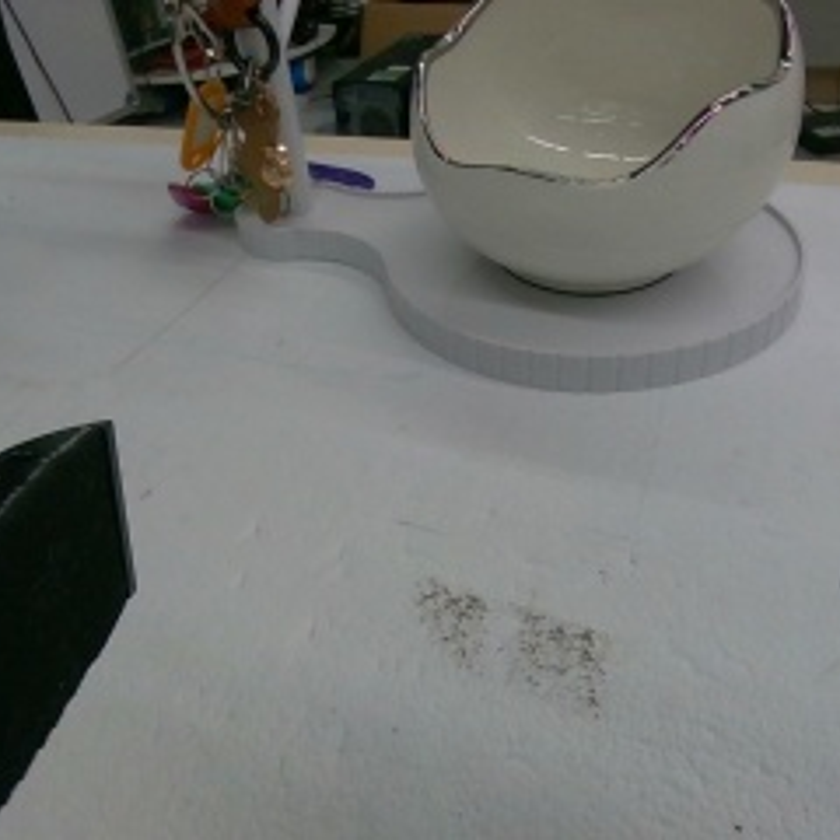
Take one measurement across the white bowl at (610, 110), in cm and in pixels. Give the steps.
True size: about 12.3 cm
Edge pixels: (414, 147), (792, 147)
Size in the image = 792 - 414 = 378 px
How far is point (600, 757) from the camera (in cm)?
16.6
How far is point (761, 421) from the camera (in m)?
0.243
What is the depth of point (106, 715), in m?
0.184
